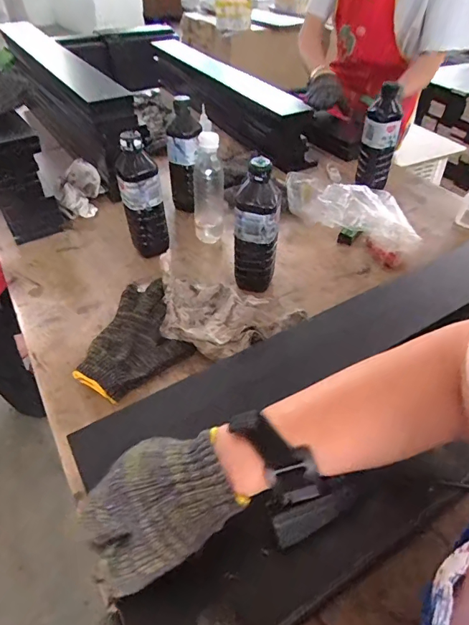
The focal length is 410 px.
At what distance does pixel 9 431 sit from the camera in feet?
4.329

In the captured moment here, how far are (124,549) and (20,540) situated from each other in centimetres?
111.8

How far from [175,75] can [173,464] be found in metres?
1.293

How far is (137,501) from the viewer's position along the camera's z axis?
27.3 centimetres

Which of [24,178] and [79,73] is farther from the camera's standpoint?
[79,73]

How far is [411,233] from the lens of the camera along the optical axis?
72.1 centimetres

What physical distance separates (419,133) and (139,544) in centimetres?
168.8

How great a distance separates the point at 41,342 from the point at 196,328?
227 mm

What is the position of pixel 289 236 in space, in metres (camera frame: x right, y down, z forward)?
(0.102, -0.141, 0.764)

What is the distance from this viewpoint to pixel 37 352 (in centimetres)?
57.8

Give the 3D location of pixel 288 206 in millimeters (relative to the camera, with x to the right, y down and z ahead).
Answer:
(103, -203, 784)

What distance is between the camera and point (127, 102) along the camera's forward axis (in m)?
0.795

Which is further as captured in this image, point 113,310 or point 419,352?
point 113,310

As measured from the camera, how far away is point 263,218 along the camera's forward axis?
22.19 inches

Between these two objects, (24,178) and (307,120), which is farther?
(307,120)

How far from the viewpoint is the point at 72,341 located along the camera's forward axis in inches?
23.35

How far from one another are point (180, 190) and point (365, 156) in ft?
1.298

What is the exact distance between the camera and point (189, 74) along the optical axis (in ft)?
3.927

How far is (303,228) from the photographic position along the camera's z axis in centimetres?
77.7

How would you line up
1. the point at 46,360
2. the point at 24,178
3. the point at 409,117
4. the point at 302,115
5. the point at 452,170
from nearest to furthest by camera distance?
the point at 46,360, the point at 24,178, the point at 302,115, the point at 409,117, the point at 452,170

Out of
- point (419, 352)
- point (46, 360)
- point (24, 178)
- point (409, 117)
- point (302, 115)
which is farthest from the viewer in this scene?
point (409, 117)

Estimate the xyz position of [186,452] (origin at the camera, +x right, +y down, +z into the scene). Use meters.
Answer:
(-0.036, 0.104, 0.305)

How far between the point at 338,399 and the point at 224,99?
39.42 inches
